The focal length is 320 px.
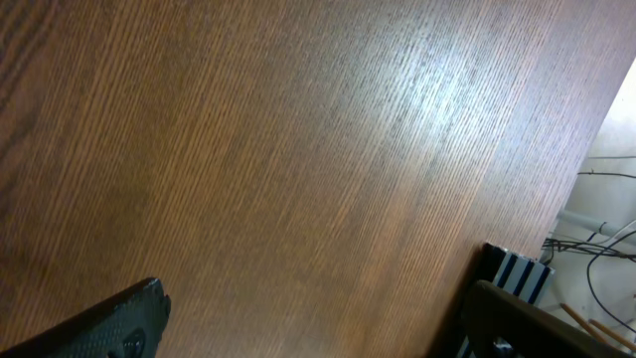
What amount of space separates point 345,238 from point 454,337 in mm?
137

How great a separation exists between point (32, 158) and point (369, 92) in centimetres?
20.0

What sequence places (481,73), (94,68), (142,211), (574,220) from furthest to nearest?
(574,220)
(481,73)
(142,211)
(94,68)

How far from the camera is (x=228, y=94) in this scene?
19.3 cm

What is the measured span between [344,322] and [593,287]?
1774 mm

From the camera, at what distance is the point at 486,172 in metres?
0.254

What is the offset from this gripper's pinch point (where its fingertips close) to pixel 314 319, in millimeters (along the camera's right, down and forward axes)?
(0, 71, 145)

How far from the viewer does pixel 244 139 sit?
0.657ft

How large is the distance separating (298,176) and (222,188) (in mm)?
49

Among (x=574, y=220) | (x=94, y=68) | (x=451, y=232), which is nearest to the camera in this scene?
(x=94, y=68)

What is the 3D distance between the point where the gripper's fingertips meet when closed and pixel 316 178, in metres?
0.128

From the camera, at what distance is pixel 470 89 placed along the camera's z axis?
0.769 ft

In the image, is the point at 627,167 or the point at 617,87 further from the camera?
the point at 627,167

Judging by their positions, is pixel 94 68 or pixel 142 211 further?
pixel 142 211

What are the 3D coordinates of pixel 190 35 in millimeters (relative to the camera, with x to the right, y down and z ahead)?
(-70, -80, 181)

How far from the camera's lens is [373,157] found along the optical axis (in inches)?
8.88

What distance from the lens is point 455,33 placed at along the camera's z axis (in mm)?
222

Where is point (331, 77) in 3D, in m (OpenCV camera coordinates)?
(0.010, -0.064, 0.206)

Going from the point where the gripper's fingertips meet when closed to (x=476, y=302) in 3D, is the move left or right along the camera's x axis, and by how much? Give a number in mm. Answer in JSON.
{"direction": "right", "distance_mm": 46}

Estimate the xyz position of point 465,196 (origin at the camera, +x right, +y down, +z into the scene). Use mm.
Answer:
(119, 15, 253)

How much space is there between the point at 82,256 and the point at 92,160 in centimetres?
5.8

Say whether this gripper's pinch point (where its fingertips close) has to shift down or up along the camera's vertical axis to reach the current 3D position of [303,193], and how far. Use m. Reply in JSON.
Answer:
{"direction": "up", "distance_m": 0.024}

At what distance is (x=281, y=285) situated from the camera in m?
0.228

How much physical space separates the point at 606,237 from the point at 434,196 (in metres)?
1.593

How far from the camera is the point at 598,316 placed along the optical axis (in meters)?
1.500

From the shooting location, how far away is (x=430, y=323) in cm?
27.1

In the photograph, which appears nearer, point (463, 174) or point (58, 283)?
point (58, 283)
